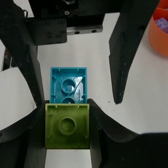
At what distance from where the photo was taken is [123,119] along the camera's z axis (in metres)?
0.401

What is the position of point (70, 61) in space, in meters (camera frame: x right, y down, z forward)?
(-0.042, -0.068, 0.499)

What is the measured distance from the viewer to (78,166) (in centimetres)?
37.5

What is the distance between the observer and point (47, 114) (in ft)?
0.391

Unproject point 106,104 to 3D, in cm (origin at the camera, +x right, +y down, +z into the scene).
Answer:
(5.6, 5.2, 42.4)

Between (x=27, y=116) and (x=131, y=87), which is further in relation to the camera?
(x=131, y=87)

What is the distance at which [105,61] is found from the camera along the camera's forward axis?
0.477 metres

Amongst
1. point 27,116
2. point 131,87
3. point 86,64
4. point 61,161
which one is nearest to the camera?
point 27,116

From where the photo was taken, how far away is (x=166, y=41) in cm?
38.7

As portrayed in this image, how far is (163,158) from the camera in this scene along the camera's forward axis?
32 mm

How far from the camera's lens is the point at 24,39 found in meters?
0.133

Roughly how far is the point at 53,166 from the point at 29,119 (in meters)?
0.337

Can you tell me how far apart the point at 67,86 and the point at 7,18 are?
7.1 cm

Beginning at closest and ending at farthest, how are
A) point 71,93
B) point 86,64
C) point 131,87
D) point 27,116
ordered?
point 27,116 → point 71,93 → point 131,87 → point 86,64

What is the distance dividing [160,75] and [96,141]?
0.397 meters

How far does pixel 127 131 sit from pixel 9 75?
51.4 centimetres

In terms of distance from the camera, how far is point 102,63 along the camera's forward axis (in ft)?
1.559

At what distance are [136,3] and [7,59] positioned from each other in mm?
527

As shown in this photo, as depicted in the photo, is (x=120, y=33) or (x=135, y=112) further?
(x=135, y=112)

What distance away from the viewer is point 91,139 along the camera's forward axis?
0.352 feet

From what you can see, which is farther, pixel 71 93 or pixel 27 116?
pixel 71 93

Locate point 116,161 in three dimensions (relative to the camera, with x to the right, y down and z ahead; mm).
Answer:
(11, 25, 55)

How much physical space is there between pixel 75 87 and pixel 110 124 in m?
0.060
